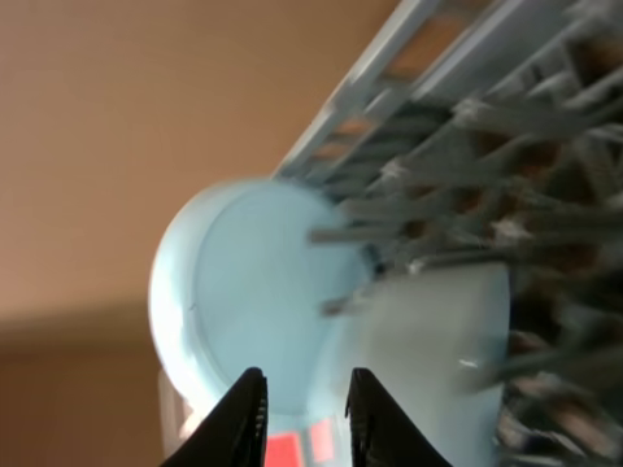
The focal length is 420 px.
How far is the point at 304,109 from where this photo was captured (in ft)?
1.33

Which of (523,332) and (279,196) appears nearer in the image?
(523,332)

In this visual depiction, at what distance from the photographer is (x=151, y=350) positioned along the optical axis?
3.786 ft

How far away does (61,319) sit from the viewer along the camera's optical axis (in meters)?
1.10

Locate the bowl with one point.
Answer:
(441, 350)

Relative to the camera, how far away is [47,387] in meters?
1.03

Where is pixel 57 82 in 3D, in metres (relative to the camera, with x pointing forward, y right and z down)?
(0.313, -0.191, -0.114)

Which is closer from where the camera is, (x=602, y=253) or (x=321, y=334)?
(x=602, y=253)

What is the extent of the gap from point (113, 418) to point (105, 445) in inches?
2.46

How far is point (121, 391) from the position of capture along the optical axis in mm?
1087

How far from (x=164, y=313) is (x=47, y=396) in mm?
1035

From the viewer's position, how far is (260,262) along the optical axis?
27.0cm

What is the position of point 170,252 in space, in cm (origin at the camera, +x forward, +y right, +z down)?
(24.5, -8.2, 1.1)

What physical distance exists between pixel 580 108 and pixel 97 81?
1.048 ft

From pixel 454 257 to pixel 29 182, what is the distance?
0.43m

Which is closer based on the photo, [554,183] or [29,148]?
[554,183]

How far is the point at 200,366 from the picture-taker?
0.761 ft

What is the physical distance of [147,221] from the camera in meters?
0.59
